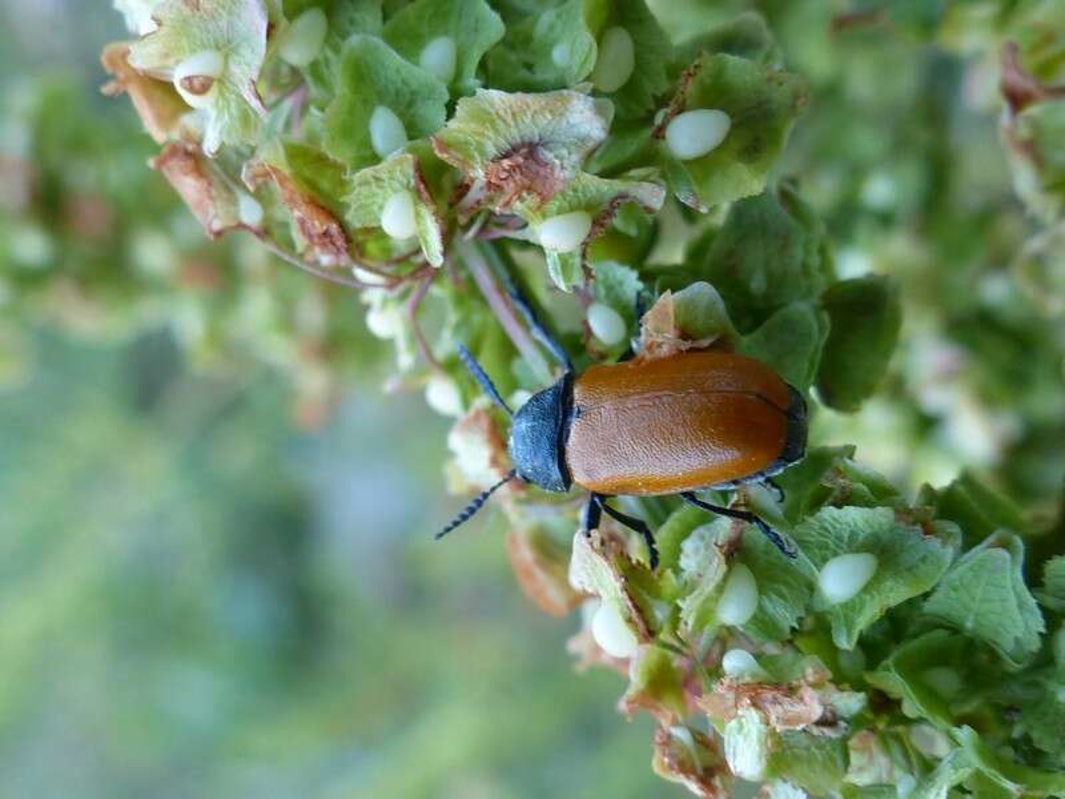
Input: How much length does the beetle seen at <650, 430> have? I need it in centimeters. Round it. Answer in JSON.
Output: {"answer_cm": 1}
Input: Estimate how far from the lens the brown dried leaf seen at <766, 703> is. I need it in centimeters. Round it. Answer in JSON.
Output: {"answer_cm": 6}
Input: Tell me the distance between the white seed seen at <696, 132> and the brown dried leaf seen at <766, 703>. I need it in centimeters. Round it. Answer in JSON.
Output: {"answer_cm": 2}
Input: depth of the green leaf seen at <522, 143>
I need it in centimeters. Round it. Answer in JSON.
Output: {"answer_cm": 6}
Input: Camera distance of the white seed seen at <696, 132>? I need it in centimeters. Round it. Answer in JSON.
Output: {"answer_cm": 6}
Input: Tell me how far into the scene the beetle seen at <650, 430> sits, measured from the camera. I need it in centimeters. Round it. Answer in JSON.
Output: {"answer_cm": 7}
